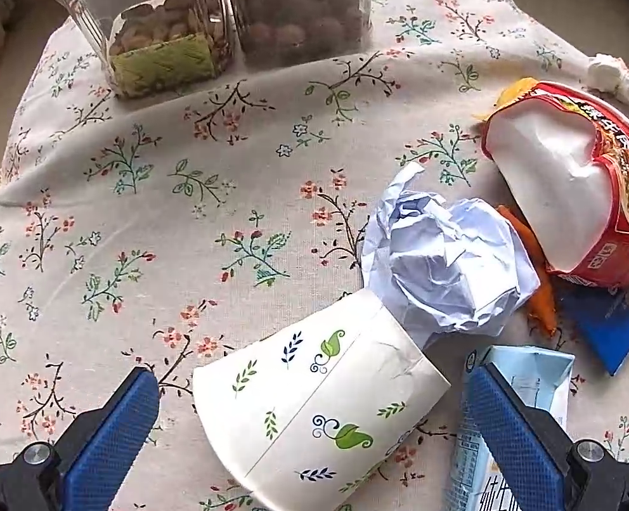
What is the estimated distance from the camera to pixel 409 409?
4.91 inches

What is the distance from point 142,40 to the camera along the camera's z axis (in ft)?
0.678

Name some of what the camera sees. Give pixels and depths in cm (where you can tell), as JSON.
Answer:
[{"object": "light blue milk carton", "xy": [496, 480]}, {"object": "white tissue wad", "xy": [623, 79], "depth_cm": 21.8}, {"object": "crumpled paper ball", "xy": [449, 269], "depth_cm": 12.1}, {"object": "tipped white paper cup", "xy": [322, 415], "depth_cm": 12.4}, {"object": "blue wrapper", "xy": [614, 326], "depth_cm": 16.4}, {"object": "flowered tablecloth", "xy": [170, 225], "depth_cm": 21.2}]

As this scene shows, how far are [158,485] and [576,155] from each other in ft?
0.842

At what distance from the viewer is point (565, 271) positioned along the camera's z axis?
0.159 m

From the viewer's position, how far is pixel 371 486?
0.164m

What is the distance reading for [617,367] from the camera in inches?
6.14

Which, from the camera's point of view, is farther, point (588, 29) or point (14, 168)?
point (588, 29)

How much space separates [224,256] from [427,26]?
0.750 ft

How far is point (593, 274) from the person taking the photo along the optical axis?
152 millimetres

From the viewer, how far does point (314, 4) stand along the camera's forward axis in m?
0.214

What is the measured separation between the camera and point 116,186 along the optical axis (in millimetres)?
225

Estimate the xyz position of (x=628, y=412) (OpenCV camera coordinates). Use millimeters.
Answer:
(188, 92, 163)

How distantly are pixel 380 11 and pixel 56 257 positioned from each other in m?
0.294

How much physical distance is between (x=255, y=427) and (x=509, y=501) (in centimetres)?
12.1

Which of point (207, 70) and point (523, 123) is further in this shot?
point (207, 70)

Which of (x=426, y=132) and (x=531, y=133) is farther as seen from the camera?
(x=426, y=132)

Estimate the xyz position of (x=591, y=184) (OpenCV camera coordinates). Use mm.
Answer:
(118, -31, 134)
